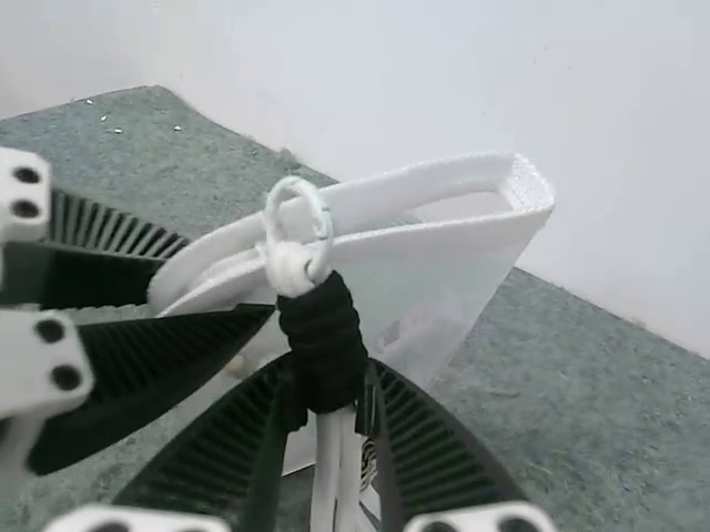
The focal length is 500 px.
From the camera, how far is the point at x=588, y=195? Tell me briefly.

The range from the camera to the point at x=588, y=195 is 44.6 centimetres.

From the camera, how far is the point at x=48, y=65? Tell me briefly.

The range from the camera to the point at x=48, y=65 is 82.9 centimetres.

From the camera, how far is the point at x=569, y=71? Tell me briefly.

The range from the camera to the point at x=569, y=71 is 40.7 centimetres.

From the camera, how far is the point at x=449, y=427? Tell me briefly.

The range from the camera to the point at x=449, y=427 is 10.0 centimetres.

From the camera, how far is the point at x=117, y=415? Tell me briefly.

The range from the camera to the point at x=117, y=415 is 11.0 centimetres.

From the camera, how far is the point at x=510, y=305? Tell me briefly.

The range from the camera to the point at x=510, y=305 is 45.9 centimetres.

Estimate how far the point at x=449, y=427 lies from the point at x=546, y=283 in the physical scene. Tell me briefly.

The distance from the point at x=546, y=283 to the point at x=449, y=427 is 42.2 centimetres.

